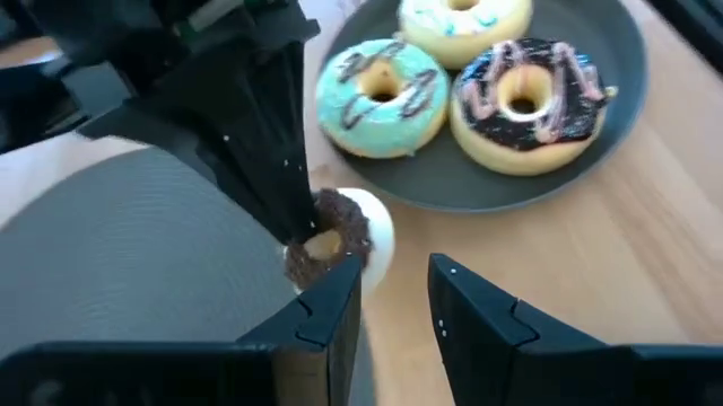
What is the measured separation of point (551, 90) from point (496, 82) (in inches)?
1.19

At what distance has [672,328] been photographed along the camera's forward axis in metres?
0.180

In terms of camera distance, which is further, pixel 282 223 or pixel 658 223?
pixel 658 223

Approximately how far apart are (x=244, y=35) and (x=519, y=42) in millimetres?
170

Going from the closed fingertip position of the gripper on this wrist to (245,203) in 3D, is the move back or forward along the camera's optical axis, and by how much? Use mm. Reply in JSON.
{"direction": "forward", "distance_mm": 38}

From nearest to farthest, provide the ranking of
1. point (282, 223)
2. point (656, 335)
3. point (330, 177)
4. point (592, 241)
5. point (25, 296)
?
point (282, 223) < point (656, 335) < point (592, 241) < point (330, 177) < point (25, 296)

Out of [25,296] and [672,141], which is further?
[25,296]

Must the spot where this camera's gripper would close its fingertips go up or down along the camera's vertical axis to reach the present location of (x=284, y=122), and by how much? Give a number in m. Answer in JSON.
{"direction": "up", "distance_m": 0.051}

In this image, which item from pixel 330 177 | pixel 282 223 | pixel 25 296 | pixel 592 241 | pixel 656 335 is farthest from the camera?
pixel 25 296

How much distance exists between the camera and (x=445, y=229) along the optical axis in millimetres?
226

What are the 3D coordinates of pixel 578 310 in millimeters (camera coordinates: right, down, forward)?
(113, 55, 192)

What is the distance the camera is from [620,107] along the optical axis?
0.210 metres

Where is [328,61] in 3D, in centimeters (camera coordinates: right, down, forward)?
(-2.6, -10.3, 25.7)

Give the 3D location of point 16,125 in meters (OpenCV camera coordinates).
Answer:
(-0.135, -0.032, 0.140)

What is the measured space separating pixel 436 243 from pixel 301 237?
0.327 feet

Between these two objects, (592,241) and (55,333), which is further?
(55,333)

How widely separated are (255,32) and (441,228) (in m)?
0.154

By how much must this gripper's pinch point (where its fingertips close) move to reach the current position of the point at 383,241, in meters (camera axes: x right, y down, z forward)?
(-0.002, -0.005, 0.044)

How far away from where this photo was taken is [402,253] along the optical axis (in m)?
0.227

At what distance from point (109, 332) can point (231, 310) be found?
9.8cm

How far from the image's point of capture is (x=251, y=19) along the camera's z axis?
0.377 feet

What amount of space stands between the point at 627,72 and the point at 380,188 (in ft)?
0.542

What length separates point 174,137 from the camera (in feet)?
0.421

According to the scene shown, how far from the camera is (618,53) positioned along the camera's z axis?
226 mm

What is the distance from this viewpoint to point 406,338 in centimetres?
20.8

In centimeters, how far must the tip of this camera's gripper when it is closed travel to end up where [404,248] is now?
11.9

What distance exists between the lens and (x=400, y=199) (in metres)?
0.219
